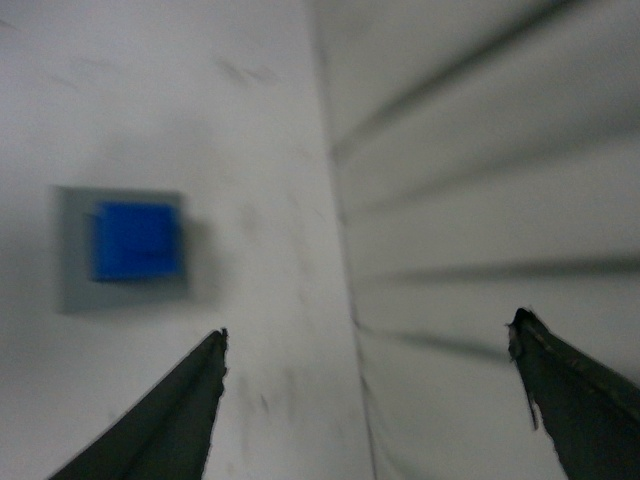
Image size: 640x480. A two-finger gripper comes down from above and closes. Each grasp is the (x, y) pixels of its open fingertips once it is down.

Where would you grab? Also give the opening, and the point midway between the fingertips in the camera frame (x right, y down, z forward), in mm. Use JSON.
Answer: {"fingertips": [[73, 244], [182, 243]], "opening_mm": 77, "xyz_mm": [-145, 0, 304]}

